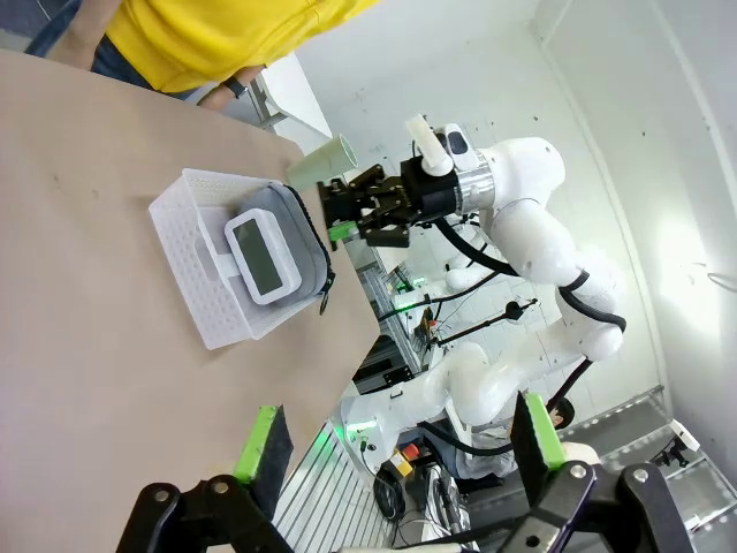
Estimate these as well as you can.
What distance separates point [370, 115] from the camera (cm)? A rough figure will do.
About 344 centimeters.
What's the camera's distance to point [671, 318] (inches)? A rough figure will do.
About 112 inches.
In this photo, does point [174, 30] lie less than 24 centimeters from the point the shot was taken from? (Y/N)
N.
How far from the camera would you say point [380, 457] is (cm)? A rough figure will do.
About 101 centimeters.
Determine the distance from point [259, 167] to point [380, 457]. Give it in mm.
About 759 millimeters.
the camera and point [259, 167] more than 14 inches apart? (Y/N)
Y.
